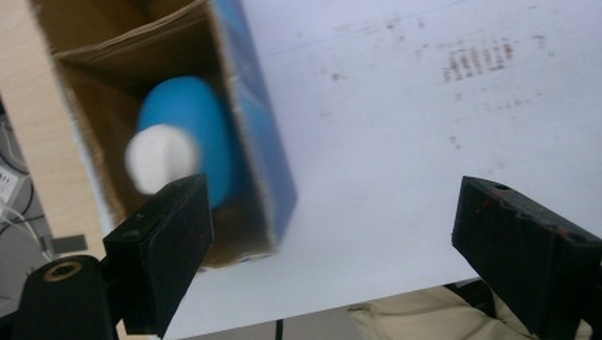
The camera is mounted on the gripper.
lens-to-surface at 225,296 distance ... 368 mm
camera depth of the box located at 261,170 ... 186 mm
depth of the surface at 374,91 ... 332 mm
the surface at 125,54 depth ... 200 mm
